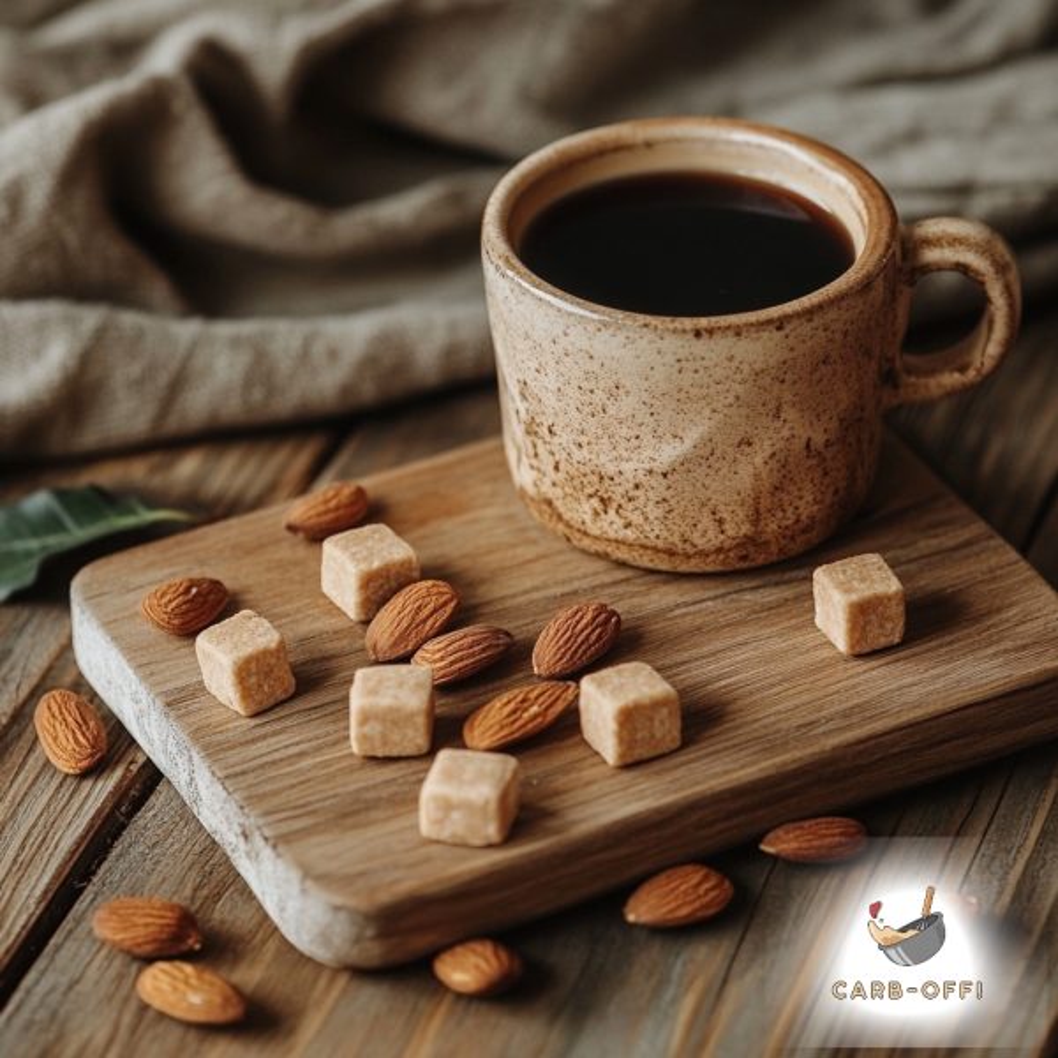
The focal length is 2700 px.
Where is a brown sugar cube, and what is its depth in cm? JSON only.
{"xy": [245, 663], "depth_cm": 52.0}
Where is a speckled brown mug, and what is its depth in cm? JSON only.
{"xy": [720, 383], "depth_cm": 52.6}
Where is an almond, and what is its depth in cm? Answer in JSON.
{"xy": [517, 715], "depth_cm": 51.8}
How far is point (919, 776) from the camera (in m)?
0.525
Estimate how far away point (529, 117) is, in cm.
67.8
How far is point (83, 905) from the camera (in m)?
0.515
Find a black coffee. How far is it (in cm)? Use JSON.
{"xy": [685, 244], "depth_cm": 56.3}
